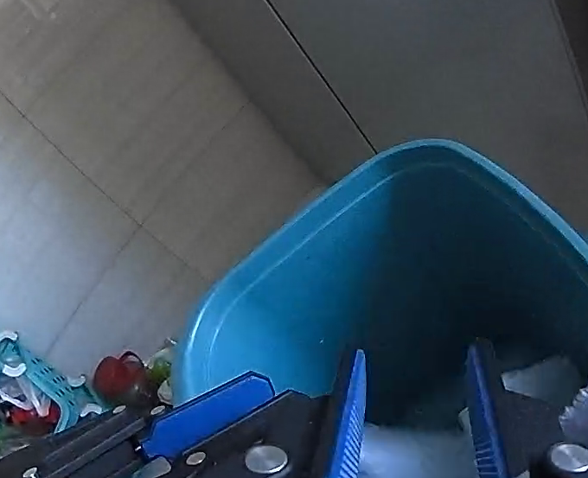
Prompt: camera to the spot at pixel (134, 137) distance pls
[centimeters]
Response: 120.1 cm

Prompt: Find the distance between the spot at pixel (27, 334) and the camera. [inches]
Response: 46.9 in

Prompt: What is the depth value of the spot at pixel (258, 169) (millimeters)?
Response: 1393 mm

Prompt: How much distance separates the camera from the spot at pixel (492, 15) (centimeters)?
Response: 50.7 cm

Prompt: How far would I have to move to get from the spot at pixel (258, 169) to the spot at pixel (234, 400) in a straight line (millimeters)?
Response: 1202 mm

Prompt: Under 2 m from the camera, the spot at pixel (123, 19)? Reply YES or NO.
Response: YES

